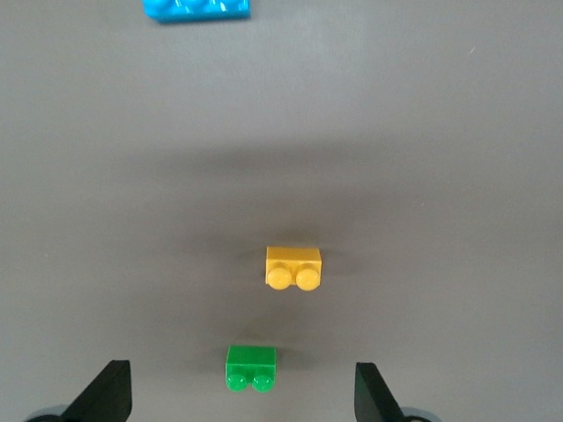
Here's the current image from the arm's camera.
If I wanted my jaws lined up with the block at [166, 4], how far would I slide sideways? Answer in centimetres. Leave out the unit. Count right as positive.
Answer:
-8.0
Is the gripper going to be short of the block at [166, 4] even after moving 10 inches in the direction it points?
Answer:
No
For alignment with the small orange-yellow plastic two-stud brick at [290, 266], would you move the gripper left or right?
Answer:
right
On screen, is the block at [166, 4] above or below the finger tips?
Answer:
Above
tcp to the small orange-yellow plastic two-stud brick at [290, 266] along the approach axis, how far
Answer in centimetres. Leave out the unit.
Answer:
26.0
